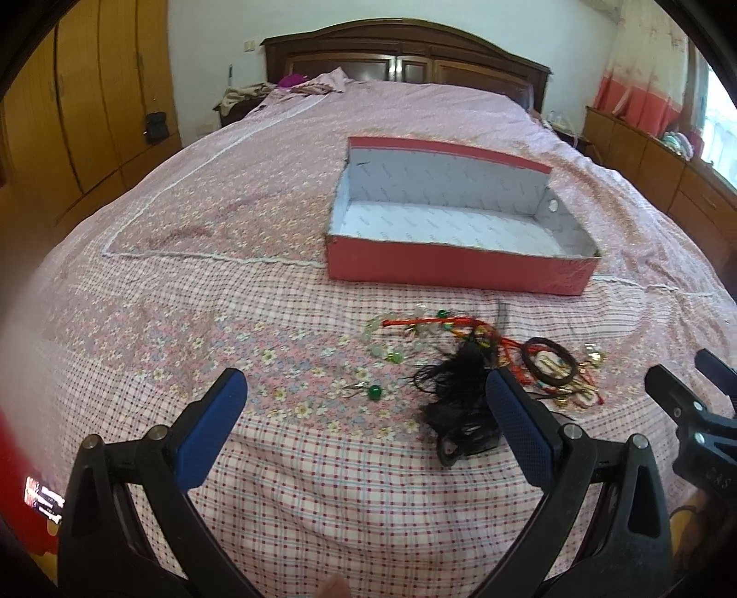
Question: Estimate the real-world distance between point (x=564, y=349) and point (x=122, y=331). Answer in millimetres.
Answer: 394 millimeters

Question: Tell me if point (x=514, y=145) is beyond 300 millimeters from the camera. True or false?
Answer: true

Question: Quick one: how much further out is point (x=161, y=97) than point (x=122, y=331), in millimetres?
Answer: 1144 millimeters

Question: Distance, point (x=161, y=97) to point (x=601, y=331), in millimetres?
Answer: 2615 millimeters

Question: How far from the camera would you say point (x=136, y=175) is, in millimetres?
Answer: 1376 millimeters

